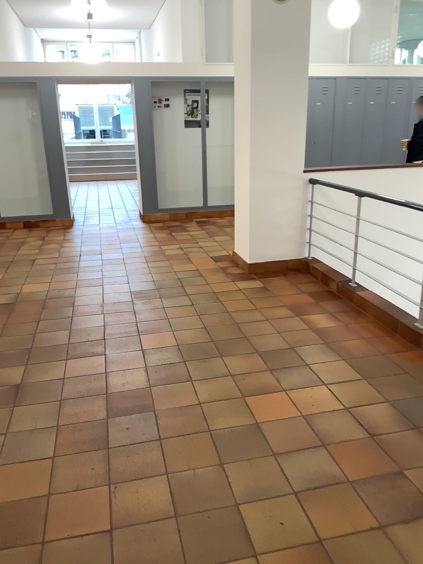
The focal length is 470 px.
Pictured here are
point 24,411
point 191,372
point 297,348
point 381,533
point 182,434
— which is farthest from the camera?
point 297,348

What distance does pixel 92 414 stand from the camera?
254 cm

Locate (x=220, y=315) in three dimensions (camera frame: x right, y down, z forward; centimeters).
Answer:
(8, 32, 385)

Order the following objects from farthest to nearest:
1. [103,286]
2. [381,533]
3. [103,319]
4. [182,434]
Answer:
1. [103,286]
2. [103,319]
3. [182,434]
4. [381,533]

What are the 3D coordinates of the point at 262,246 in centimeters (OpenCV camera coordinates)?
(53, -30, 484)

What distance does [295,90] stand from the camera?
175 inches

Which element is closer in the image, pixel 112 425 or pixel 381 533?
pixel 381 533

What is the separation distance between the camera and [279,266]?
4938 mm

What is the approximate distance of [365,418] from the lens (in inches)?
96.6

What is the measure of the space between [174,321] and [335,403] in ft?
5.08

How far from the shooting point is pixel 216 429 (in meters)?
2.39

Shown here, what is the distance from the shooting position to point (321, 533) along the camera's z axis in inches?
69.9

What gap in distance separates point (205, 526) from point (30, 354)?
1908mm

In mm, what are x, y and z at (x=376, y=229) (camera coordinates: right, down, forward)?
(1308, -367, 3695)

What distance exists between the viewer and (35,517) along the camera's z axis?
1.88 metres

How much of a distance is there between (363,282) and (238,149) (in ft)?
5.77

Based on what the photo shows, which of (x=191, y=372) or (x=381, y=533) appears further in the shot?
(x=191, y=372)

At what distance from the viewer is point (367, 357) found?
3.10m

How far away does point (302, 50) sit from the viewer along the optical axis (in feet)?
14.4

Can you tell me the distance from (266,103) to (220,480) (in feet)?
11.5

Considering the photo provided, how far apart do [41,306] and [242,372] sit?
6.67 ft

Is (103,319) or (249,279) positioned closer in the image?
(103,319)

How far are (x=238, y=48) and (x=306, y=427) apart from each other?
3.47 metres
